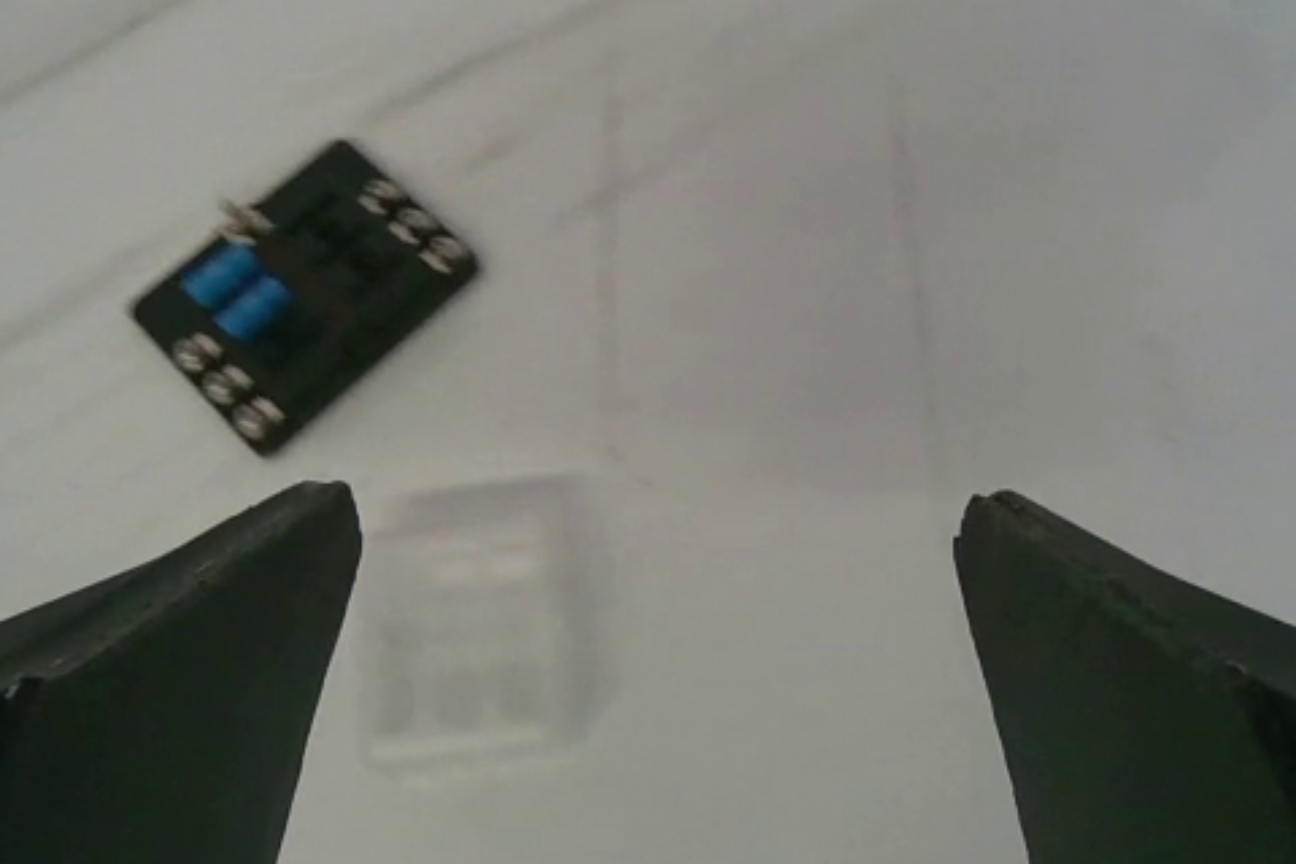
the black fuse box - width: 3.3 inches.
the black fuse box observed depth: 12.0 inches.
